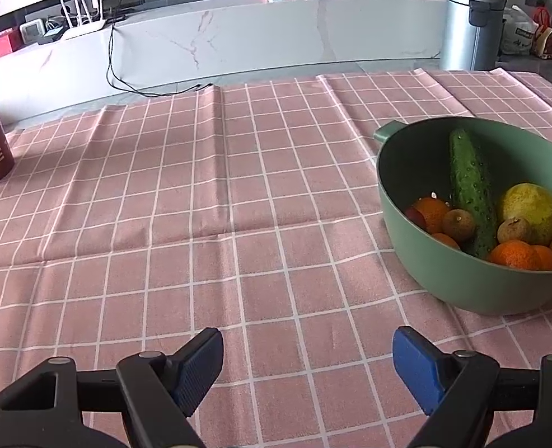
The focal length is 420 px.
- Can you tell me whether point (326, 158) or point (454, 41) is closer to the camera?
- Point (326, 158).
- Depth estimate for point (538, 55), please. I need it in m. Roughly is fine.
- Roughly 1.9m.
- Which has the larger distance to the camera, point (173, 387) or point (73, 108)?
- Point (73, 108).
- How far off is point (130, 243) from whoever took this picture in m? Roughly is fine.
- Roughly 0.4m.
